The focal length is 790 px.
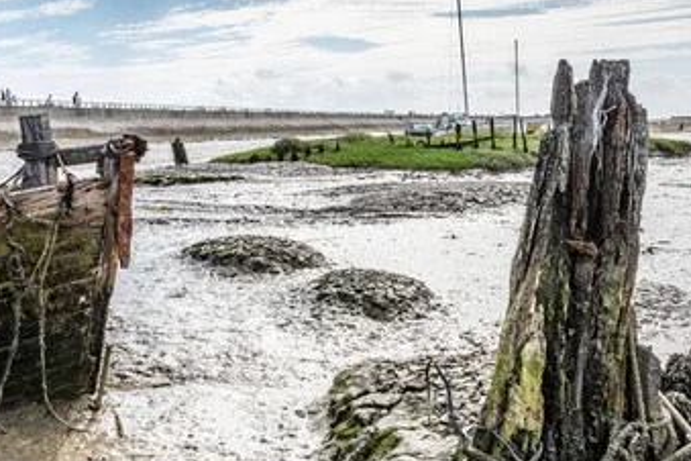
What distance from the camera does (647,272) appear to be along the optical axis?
41.8ft

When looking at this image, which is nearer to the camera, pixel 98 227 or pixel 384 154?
pixel 98 227

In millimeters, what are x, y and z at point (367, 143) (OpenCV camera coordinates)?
(1246, -4871, 44667)

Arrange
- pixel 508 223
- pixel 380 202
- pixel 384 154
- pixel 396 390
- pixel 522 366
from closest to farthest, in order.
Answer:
pixel 522 366 → pixel 396 390 → pixel 508 223 → pixel 380 202 → pixel 384 154

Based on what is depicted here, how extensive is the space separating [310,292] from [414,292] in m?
1.49

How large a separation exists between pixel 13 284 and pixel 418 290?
223 inches

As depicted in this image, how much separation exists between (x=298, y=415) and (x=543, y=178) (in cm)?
413

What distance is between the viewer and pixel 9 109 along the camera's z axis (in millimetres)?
67655

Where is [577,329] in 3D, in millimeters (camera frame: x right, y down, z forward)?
(1185, 506, 4068)

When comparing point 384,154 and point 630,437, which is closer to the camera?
point 630,437

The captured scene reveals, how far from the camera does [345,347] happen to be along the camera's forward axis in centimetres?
931

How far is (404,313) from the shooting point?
1041cm

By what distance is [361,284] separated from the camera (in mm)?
11073

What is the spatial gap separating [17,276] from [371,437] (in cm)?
361

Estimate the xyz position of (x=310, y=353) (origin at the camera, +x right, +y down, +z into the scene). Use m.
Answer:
(-0.41, 1.44, 9.17)

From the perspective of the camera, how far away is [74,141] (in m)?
63.9

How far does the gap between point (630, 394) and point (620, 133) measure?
1362 mm

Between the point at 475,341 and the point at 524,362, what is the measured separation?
5.33m

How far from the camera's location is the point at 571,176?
4.06 meters

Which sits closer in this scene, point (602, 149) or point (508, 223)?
point (602, 149)

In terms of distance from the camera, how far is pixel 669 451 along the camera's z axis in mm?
4279

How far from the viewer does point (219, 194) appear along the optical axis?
84.4ft

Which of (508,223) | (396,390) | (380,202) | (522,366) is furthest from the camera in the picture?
(380,202)
